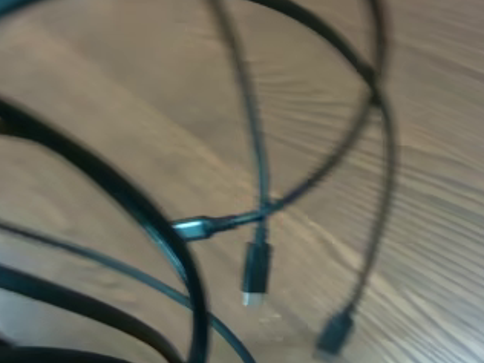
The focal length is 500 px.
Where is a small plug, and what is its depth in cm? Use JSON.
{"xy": [334, 334], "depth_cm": 39.0}
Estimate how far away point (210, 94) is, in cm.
57.1
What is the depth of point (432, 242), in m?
0.398
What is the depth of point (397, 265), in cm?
39.9
